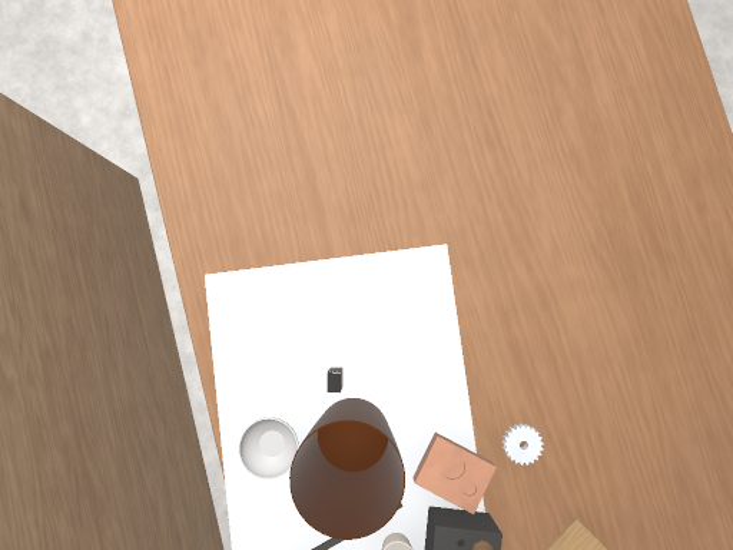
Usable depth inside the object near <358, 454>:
214 millimetres
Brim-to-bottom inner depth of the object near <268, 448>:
29 millimetres
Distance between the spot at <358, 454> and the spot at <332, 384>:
128 millimetres
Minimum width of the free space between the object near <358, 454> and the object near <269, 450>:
22 millimetres
